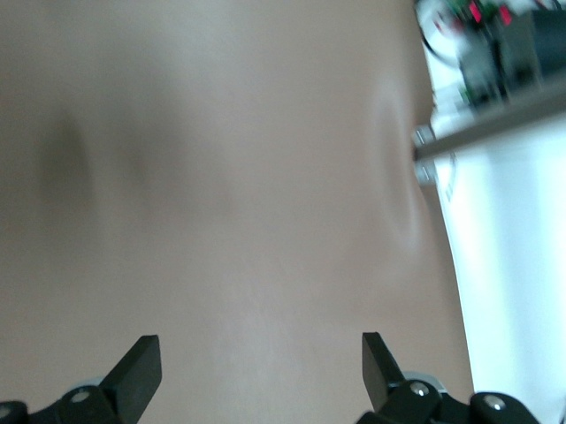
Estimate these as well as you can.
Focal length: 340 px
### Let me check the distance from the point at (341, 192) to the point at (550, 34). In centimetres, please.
about 35.4 centimetres

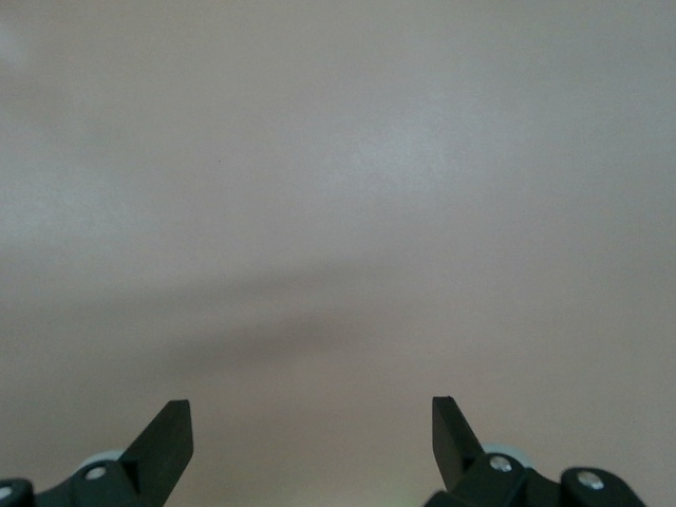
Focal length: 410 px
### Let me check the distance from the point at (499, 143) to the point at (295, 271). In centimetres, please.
about 36.4 centimetres

